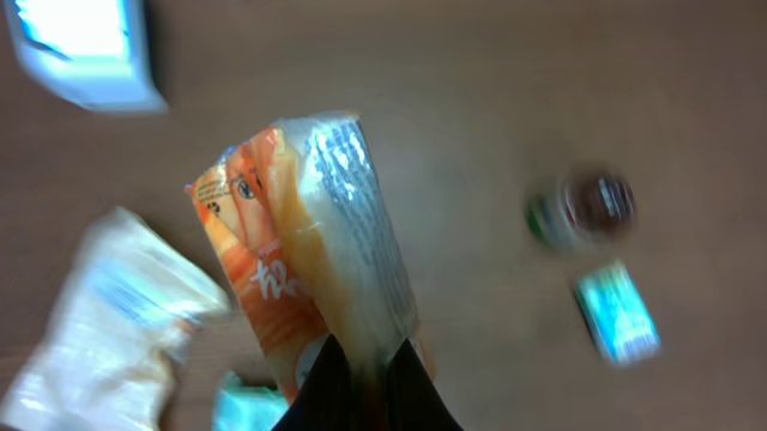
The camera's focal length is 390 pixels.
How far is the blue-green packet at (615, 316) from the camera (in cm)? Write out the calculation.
Physical span: about 5.4 cm
Endpoints: (590, 327), (644, 305)
Apparent span = sqrt((644 - 590)^2 + (327 - 305)^2) = 58 px
Depth = focal length * physical span / apparent span = 390 * 5.4 / 58 = 36.3 cm
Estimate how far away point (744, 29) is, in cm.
44.4
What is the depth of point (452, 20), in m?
0.44
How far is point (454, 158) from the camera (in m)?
0.42
